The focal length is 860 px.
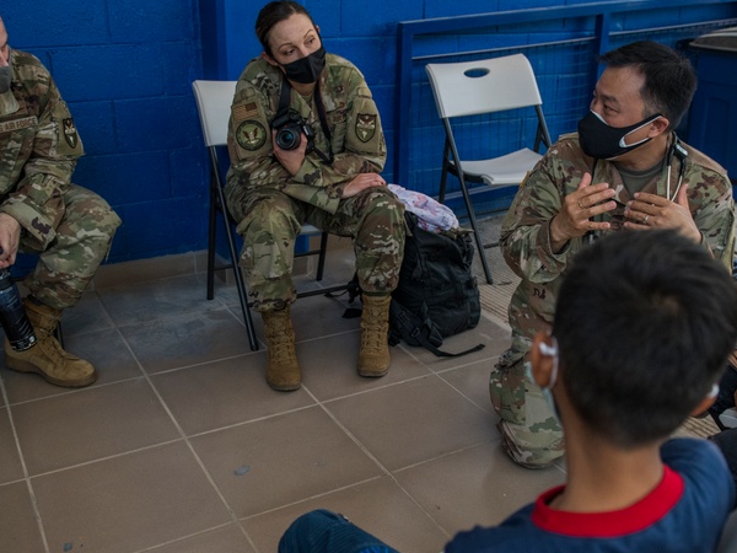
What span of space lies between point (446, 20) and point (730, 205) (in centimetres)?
209

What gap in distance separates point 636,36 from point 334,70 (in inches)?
96.5

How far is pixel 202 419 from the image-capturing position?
2.66 m

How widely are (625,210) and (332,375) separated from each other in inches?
49.9

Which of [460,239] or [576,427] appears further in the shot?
[460,239]

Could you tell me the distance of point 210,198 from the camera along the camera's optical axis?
11.6 feet

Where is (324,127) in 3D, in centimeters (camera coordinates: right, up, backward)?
(-16, 54, -311)

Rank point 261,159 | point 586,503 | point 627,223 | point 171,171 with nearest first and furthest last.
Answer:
point 586,503 → point 627,223 → point 261,159 → point 171,171

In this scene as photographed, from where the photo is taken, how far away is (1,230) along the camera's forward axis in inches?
104

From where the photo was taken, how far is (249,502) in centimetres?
227

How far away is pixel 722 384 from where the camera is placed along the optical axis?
185 cm

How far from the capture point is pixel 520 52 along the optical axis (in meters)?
4.42

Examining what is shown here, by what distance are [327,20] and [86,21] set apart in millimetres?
1017

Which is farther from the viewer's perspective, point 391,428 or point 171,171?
point 171,171

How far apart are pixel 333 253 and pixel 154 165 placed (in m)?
0.94

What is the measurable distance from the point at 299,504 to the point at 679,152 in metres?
1.35

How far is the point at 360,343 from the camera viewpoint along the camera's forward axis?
10.1 feet

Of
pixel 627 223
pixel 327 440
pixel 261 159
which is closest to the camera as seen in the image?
pixel 627 223

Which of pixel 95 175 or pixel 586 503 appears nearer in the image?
pixel 586 503

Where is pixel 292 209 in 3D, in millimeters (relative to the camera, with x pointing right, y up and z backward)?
(-262, 233, -2976)

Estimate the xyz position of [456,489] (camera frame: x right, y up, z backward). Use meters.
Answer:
(0.24, -0.58, -2.31)

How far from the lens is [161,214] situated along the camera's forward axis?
3627mm

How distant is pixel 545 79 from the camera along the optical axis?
4.56m
